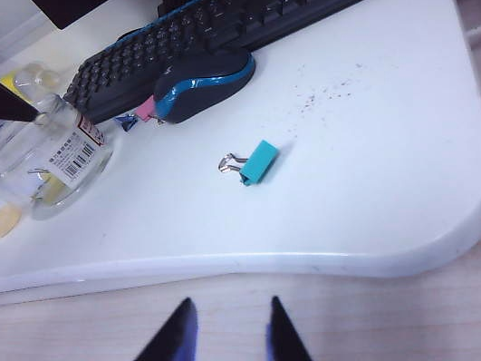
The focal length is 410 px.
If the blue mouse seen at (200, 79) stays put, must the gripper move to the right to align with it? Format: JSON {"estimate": false}
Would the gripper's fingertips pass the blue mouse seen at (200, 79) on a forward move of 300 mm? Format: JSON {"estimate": true}
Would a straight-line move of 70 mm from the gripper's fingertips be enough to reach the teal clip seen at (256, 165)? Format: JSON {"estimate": false}
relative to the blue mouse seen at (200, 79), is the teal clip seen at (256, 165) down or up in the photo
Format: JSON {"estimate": "down"}
